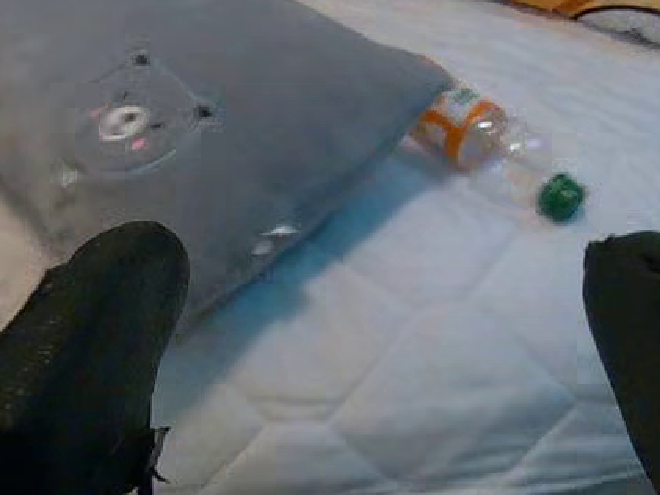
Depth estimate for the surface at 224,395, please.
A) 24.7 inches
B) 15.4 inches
B
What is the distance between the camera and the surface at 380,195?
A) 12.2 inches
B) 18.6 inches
B
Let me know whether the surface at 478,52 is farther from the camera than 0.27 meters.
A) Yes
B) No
A
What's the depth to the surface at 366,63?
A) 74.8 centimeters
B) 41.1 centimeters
B
